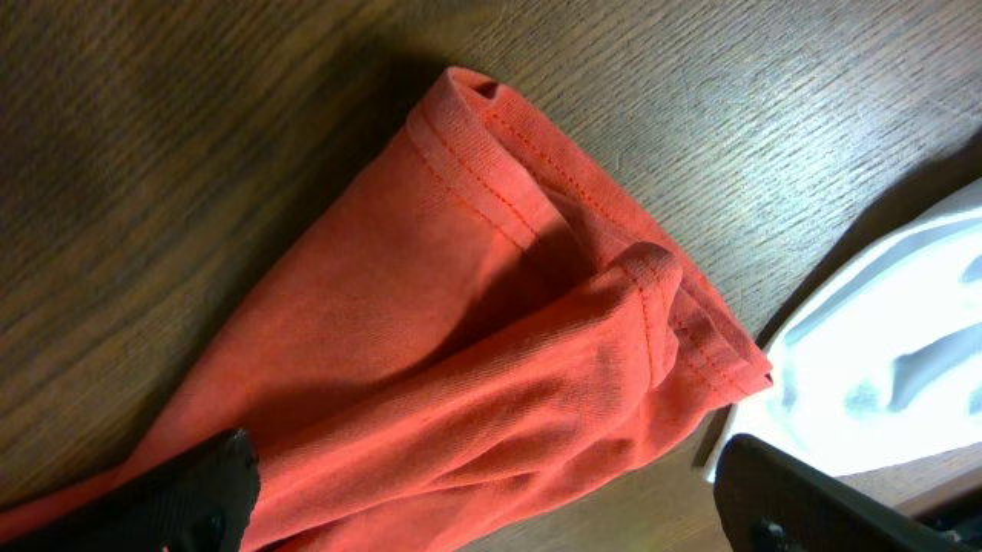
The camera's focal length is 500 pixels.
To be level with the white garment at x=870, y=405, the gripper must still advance 0.085 meters.
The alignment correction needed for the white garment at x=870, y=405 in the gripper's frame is 0.151 meters right and 0.057 meters down.
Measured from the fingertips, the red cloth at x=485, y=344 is 0.055 meters away.
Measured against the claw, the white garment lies right.
